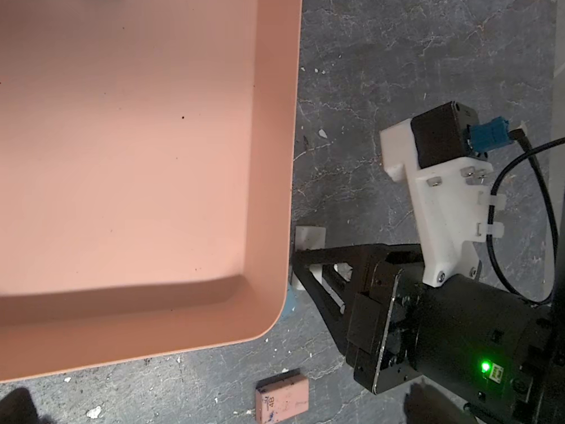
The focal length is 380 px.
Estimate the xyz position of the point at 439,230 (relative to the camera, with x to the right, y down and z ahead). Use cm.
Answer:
(7.8, 0.9, 21.0)

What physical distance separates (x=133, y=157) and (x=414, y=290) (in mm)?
169

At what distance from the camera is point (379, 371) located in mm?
202

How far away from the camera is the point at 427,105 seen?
0.39 metres

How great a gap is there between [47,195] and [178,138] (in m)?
0.08

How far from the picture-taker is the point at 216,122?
0.807 ft

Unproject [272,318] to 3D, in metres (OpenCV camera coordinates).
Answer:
(-0.008, 0.062, 0.241)

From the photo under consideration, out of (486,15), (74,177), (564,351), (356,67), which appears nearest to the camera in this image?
(564,351)

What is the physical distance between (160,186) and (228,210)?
0.167ft

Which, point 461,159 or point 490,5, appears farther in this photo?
point 490,5

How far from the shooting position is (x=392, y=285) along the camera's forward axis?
197 millimetres

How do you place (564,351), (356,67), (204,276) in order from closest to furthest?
(564,351), (204,276), (356,67)

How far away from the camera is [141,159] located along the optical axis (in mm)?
218

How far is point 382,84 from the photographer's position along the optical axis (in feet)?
1.14

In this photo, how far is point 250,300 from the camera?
10.01 inches

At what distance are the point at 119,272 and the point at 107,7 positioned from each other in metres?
0.14

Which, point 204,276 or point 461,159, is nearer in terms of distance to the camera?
point 461,159

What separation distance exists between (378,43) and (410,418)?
30.6 centimetres

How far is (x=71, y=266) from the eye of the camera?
0.653 ft

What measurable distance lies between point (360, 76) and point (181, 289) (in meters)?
0.22

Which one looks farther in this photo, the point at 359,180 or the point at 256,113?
the point at 359,180

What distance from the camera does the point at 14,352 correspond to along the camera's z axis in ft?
0.55

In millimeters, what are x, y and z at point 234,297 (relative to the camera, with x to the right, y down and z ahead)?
(-35, 54, 258)
